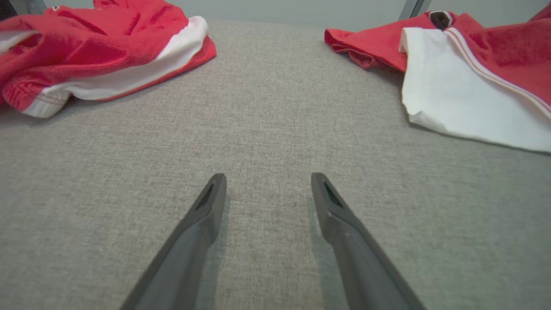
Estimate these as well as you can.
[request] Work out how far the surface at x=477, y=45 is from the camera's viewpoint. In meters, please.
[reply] Looks like 0.204 meters.
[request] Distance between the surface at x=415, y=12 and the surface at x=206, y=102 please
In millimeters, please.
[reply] Somewhere around 680 millimeters.
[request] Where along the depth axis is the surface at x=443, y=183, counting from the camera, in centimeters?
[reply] The depth is 12.7 centimeters.
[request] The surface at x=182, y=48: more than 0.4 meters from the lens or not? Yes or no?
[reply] no
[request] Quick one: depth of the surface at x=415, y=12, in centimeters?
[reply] It's 56.6 centimeters away.
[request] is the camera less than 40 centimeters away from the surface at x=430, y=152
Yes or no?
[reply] yes
